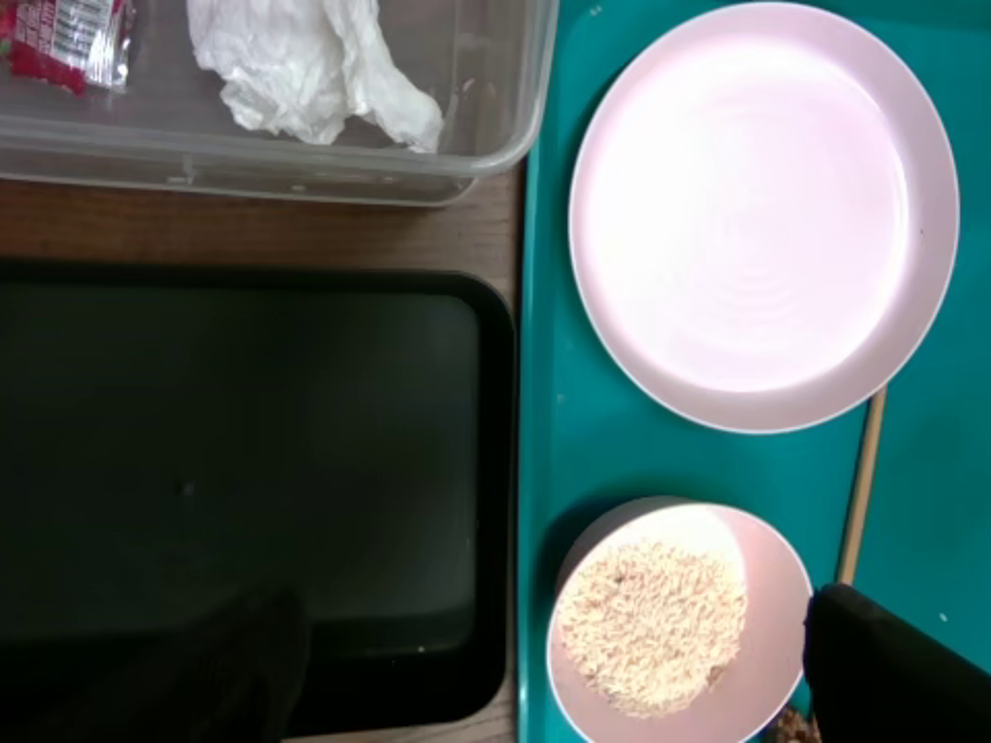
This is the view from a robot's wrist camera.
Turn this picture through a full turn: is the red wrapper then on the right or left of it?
left
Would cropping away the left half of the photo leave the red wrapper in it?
no
